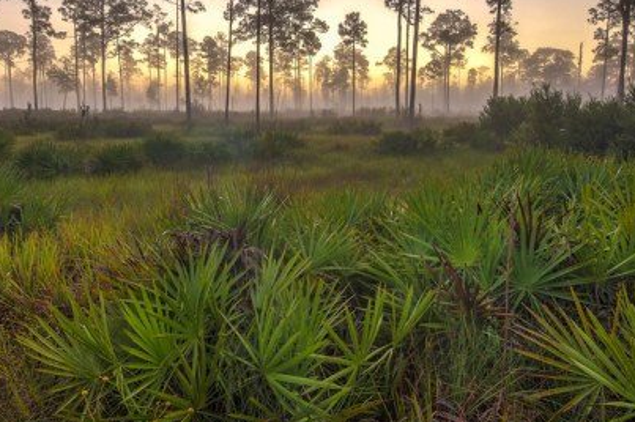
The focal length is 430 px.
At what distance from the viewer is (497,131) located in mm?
18508

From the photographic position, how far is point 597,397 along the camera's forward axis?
73.0 inches

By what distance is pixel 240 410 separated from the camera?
1.88m

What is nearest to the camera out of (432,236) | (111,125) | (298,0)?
(432,236)

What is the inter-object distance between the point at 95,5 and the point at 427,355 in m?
49.2

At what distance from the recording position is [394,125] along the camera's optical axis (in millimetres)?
29859

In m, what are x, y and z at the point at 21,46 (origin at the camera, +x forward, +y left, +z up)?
(68.28, 50.46, 28.06)

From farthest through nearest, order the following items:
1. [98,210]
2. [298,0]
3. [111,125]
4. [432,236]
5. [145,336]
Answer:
[298,0]
[111,125]
[98,210]
[432,236]
[145,336]

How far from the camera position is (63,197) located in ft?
19.0

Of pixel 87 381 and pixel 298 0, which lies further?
pixel 298 0

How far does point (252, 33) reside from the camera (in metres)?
33.4

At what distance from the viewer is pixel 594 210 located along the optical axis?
316cm

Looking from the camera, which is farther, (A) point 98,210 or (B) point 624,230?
(A) point 98,210

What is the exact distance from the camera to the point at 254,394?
6.13 ft

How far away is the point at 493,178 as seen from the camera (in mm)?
4645

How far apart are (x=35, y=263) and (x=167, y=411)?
223 centimetres

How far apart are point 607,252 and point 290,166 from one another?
32.9ft

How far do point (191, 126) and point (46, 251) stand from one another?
22590 mm

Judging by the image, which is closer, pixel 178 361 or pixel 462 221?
pixel 178 361

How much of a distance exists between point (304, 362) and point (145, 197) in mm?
5882

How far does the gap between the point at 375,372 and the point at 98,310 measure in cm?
138

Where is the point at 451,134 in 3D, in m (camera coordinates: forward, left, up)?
(18.51, -5.56, 3.31)

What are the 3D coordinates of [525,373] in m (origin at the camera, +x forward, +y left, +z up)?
(2.12, -0.94, -0.74)
